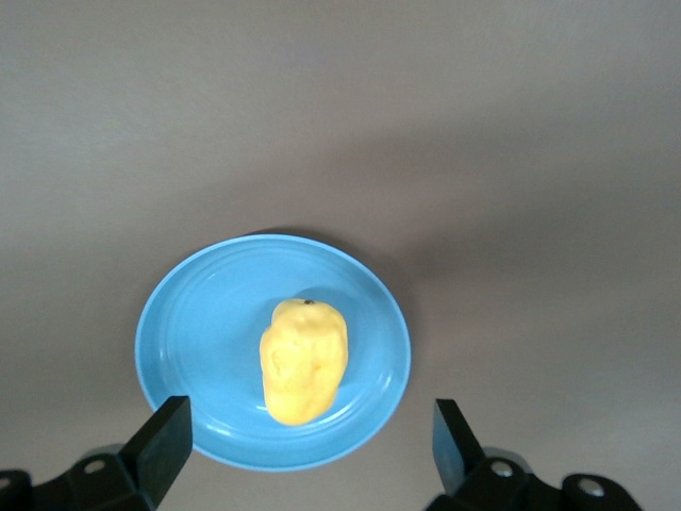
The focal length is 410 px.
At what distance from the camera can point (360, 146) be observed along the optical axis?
277 mm

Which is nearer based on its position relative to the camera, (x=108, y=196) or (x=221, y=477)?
(x=108, y=196)

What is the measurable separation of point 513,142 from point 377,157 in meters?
0.09

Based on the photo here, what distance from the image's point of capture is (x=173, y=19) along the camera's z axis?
248 millimetres

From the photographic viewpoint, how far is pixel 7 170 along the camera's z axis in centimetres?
27.1

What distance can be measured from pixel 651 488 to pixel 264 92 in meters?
0.49

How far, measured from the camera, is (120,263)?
0.29m

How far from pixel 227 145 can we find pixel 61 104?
0.11 m

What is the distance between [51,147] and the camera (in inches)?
10.52

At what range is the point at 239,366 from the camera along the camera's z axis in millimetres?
319

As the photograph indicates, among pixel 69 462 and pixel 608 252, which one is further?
pixel 69 462

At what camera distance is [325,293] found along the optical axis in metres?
0.30

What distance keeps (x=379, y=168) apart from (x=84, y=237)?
0.21 meters

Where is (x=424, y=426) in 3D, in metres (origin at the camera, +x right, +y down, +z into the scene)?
(0.069, 0.144, 0.350)

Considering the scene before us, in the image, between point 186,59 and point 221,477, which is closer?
point 186,59

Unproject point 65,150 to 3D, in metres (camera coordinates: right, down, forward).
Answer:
(-0.183, -0.070, 0.268)

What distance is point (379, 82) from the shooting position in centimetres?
26.5

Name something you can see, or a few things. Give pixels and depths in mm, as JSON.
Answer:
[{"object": "potato", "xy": [305, 360], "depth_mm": 265}, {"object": "blue plate", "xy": [182, 319], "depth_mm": 301}]
